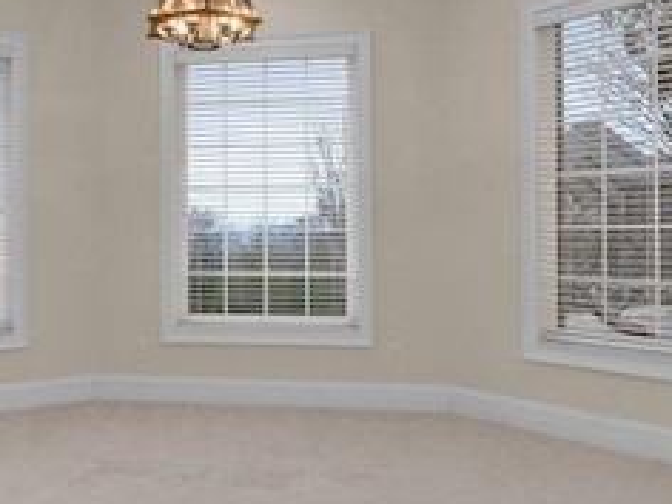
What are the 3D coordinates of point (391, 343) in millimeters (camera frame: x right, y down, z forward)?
(319, 574, 5739)

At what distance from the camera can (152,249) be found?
5.80 metres

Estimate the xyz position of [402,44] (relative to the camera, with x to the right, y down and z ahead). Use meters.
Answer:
(0.39, -1.33, 5.70)

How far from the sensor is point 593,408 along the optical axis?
503 centimetres

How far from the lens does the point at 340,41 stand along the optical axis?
5.70 meters

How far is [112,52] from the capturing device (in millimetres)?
5784

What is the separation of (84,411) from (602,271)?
3186 millimetres

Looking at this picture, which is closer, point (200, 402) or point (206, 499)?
point (206, 499)

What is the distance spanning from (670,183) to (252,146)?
251 cm

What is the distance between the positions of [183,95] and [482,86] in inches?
75.8

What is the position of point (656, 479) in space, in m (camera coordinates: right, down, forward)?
(1.46, 1.06, 4.41)

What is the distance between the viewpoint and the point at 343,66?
577 centimetres

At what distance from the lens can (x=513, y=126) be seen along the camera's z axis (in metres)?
5.36

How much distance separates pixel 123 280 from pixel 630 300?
310 centimetres

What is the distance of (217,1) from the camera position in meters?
3.45

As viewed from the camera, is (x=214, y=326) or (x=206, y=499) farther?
(x=214, y=326)

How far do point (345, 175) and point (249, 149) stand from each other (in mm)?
666

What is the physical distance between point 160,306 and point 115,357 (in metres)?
0.48

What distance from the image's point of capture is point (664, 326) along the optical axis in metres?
4.76

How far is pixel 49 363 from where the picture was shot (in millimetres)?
5628

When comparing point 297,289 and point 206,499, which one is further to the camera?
point 297,289
